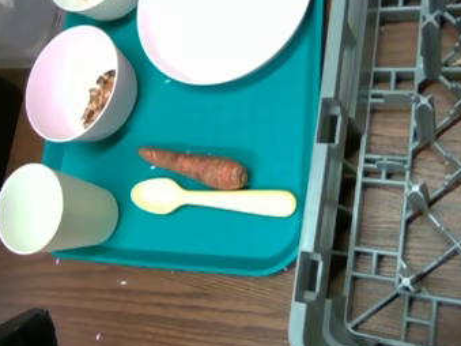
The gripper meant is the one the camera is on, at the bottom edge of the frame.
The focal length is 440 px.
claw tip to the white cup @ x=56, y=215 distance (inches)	12.4
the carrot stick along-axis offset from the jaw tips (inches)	10.8
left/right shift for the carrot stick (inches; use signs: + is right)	-1.8
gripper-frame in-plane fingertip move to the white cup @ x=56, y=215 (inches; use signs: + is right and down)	[-6.8, 4.4]
